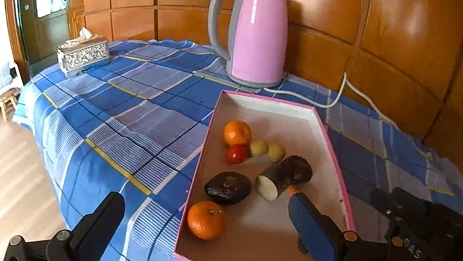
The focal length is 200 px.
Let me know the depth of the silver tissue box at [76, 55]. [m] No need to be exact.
0.47
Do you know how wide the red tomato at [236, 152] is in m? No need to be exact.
0.03
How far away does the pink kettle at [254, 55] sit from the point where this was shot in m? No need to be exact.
0.40
